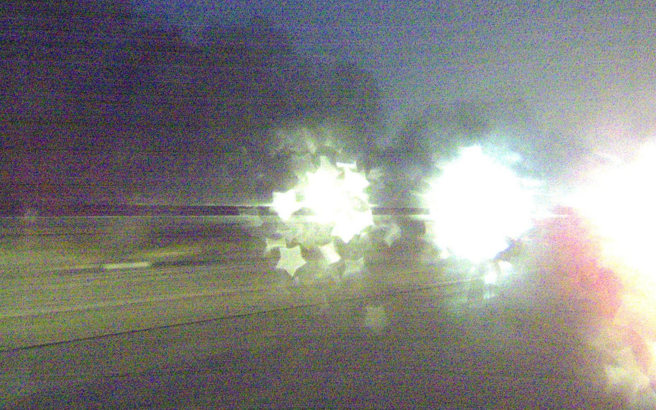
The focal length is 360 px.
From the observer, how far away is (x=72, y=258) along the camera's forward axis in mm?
7569

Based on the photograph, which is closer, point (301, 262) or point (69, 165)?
point (301, 262)

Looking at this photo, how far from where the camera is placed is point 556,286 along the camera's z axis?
6.72 meters

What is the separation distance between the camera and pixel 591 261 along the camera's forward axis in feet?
31.1

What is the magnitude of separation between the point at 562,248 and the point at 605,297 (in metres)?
7.07

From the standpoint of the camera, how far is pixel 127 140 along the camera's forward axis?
3484 cm

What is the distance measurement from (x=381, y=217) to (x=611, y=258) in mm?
6583

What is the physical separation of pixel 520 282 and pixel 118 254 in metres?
8.53

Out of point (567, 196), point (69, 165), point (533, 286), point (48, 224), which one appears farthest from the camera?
point (567, 196)

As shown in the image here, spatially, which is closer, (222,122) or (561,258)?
(561,258)

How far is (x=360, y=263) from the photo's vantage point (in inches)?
345

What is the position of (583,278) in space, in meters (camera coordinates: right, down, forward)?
(5.16, 1.44, 7.36)

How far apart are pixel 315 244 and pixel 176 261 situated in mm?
3882

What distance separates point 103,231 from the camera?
27.4 feet

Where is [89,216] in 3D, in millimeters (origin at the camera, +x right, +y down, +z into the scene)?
(-6600, 300, 9896)

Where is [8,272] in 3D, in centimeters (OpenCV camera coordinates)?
(-623, 126, 696)

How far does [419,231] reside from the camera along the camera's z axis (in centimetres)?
1399

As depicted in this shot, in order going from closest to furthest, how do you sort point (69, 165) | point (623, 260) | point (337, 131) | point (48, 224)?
point (48, 224), point (623, 260), point (69, 165), point (337, 131)

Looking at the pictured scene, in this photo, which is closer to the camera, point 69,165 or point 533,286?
point 533,286

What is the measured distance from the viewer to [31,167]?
24.3 m

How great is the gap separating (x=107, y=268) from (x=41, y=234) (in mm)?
1623

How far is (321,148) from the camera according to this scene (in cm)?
5406

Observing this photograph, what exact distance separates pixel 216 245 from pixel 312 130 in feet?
27.2
